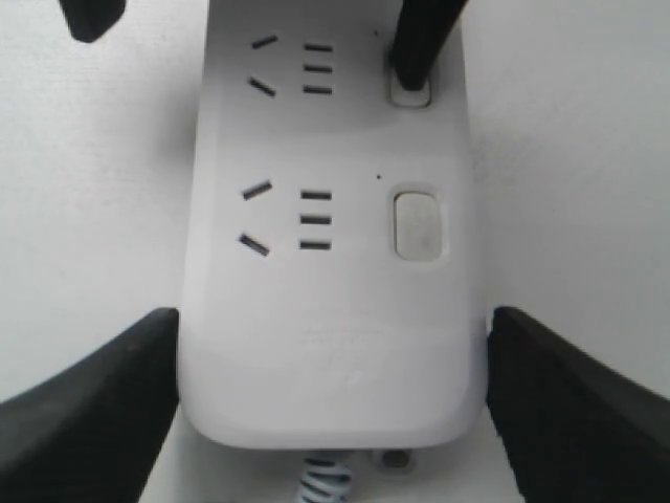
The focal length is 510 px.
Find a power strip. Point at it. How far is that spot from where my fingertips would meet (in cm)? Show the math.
Where the fingertips would meet: pixel (340, 365), depth ≈ 12.0 cm
Power strip: pixel (333, 334), depth ≈ 11.1 cm
Forward = object depth − fingertip depth = 11.1 − 12.0 = -0.9 cm
Right of the fingertips ≈ -0.2 cm
Down from the fingertips ≈ -0.9 cm
Total distance = √(forward² + right² + down²) = √((-0.9)² + (-0.2)² + (-0.9)²) = 1.3 cm
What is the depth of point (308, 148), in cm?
12.5
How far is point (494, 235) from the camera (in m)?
0.157
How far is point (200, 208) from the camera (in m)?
0.118
